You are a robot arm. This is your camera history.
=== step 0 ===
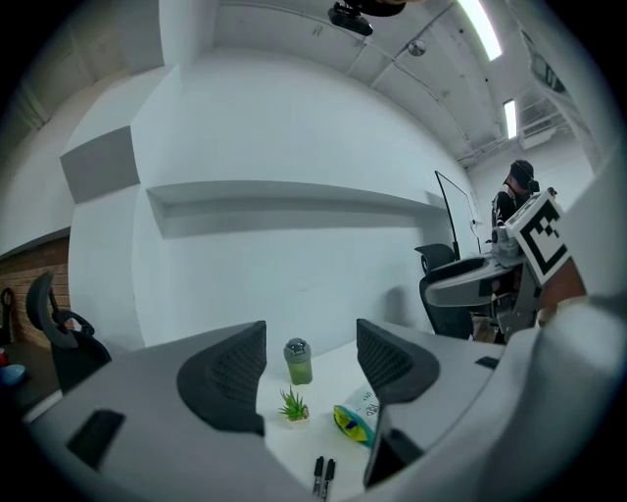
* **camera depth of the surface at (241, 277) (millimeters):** 572
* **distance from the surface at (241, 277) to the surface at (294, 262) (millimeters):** 240
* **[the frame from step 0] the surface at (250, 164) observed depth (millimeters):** 492
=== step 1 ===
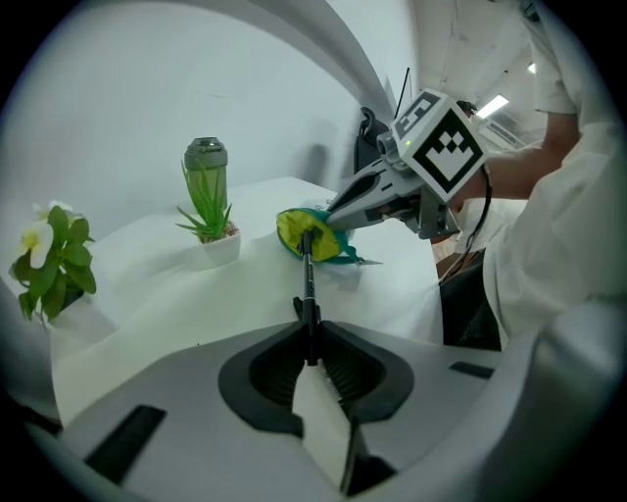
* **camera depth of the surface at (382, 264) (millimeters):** 257
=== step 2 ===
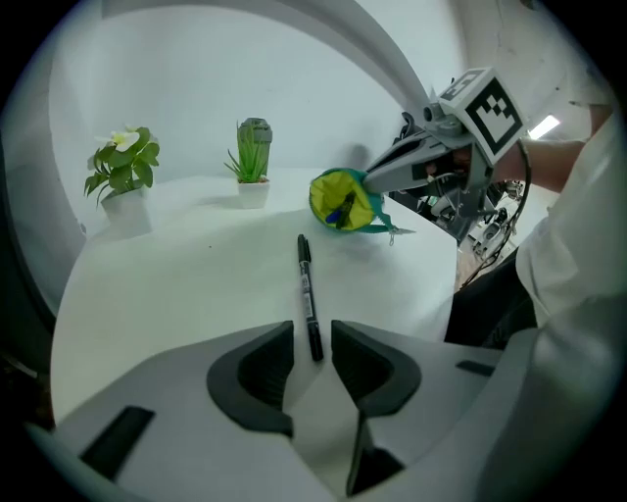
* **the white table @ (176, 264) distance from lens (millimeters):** 126
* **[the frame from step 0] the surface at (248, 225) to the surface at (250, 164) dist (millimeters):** 256
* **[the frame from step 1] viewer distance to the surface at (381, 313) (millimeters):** 177
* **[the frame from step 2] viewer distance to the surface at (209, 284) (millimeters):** 120
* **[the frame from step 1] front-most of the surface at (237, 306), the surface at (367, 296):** surface at (237, 306)
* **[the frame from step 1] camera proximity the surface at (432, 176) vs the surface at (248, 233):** surface at (432, 176)
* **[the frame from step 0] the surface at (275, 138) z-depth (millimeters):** 554
